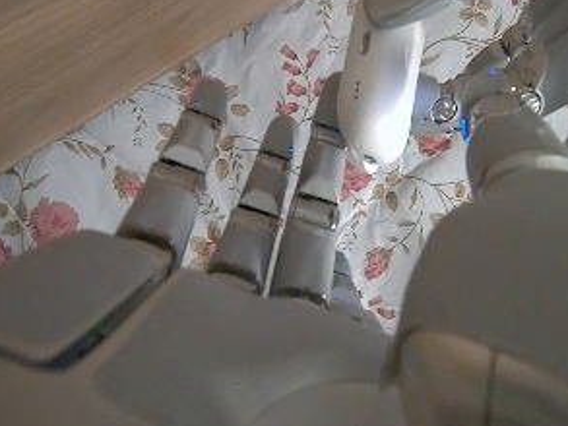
From the viewpoint of this photo, the spot at (462, 10) is 542 mm away.
Relative to the camera, the spot at (99, 0) sits at a depth of 377 mm.
Between the spot at (363, 215) and the spot at (6, 37), the one that comes first in depth is the spot at (6, 37).
The depth of the spot at (415, 196) is 559 mm.
The spot at (4, 157) appears at a camera distance of 527 mm.
The 3D distance between the spot at (363, 215) and the spot at (415, 196) comes to 74 mm.
